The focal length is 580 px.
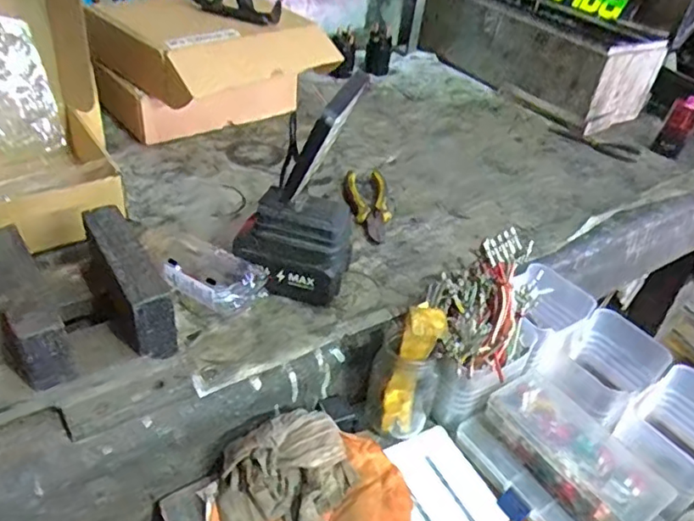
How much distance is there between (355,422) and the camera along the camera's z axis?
56.7 centimetres

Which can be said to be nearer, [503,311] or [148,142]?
[503,311]

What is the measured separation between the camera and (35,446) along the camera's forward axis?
0.445 meters

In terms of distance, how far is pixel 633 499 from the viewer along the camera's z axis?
50.1 centimetres

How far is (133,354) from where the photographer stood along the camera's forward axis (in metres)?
0.479

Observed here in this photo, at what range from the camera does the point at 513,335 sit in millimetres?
577

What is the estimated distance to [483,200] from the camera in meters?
0.817

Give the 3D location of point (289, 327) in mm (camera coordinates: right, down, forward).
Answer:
(-56, 66, 576)

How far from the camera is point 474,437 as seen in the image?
1.870 ft

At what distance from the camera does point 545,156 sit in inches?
37.30

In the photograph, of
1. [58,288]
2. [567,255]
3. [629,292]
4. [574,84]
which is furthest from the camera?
[574,84]

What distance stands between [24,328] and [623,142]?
986 mm

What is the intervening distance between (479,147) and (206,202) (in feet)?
1.529

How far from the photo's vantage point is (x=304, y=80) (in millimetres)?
979

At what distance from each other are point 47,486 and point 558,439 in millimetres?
437

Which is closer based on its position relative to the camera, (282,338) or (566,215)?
(282,338)

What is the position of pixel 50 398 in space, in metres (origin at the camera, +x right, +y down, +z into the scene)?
(-0.229, 0.106, 0.451)

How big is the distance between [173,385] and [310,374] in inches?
5.08

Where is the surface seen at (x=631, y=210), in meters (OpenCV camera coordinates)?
(0.404, -0.072, 0.830)

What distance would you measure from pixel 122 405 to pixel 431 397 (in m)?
0.272

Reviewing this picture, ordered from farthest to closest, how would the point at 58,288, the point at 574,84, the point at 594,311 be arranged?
the point at 574,84 → the point at 594,311 → the point at 58,288

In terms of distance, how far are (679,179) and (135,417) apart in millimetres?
874
